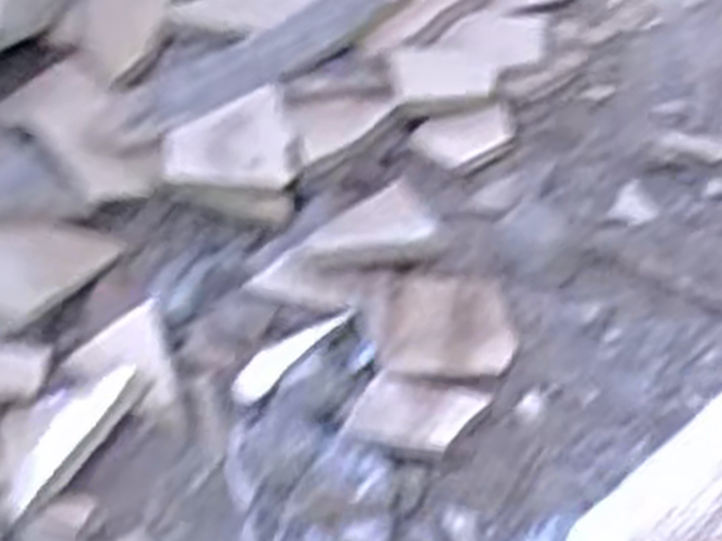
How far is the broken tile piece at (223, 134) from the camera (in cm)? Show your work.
Opposite edges: (163, 139), (293, 139)
Actual span ~ 7.3 cm
Span in pixels = 293 - 163 = 130 px
Focal length ~ 1200 px
Depth = focal length * actual span / span in pixels = 1200 * 7.3 / 130 = 67.4 cm
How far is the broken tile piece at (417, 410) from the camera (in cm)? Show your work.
Opposite edges: (341, 431), (492, 395)
Actual span ~ 7.9 cm
Span in pixels = sqrt((492 - 341)**2 + (431 - 395)**2) = 155 px
Depth = focal length * actual span / span in pixels = 1200 * 7.9 / 155 = 61.2 cm
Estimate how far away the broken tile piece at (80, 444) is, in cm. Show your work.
Opposite edges: (134, 365), (7, 512)
Actual span ~ 10.1 cm
Span in pixels = sqrt((134 - 7)**2 + (512 - 365)**2) = 194 px
Depth = focal length * actual span / span in pixels = 1200 * 10.1 / 194 = 62.5 cm
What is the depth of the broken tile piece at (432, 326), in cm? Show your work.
Opposite edges: (366, 326), (514, 326)
Actual span ~ 7.9 cm
Span in pixels = 514 - 366 = 148 px
Depth = focal length * actual span / span in pixels = 1200 * 7.9 / 148 = 64.1 cm
